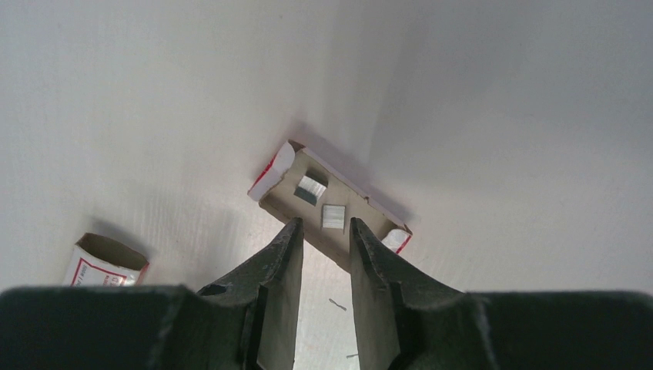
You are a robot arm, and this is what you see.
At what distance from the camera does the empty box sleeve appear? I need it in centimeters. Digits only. 18.0
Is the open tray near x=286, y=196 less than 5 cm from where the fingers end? Yes.
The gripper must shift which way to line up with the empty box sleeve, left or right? left
